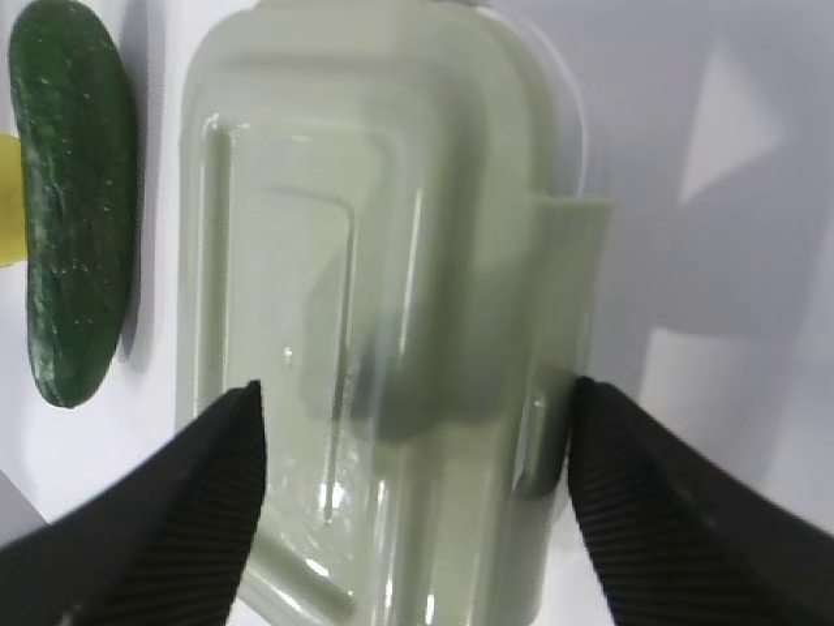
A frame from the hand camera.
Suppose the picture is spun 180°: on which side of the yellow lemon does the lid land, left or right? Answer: left
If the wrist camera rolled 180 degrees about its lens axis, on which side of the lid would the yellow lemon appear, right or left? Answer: right
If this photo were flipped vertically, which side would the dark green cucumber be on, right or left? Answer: left
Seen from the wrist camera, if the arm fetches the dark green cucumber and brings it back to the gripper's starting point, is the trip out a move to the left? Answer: yes
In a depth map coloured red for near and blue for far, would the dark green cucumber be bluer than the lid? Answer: yes
